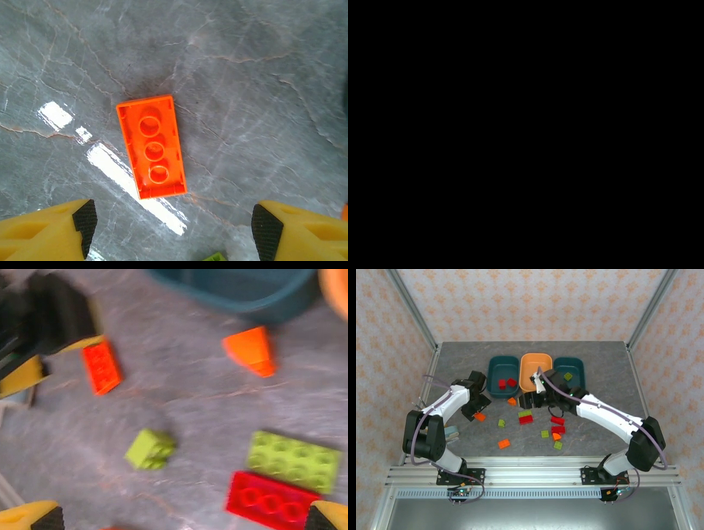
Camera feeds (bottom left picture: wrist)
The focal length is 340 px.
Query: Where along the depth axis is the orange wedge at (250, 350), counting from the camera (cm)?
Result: Approx. 26.1 cm
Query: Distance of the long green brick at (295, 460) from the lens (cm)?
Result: Approx. 24.9 cm
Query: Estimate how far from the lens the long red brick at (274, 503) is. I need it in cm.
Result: Approx. 24.3 cm
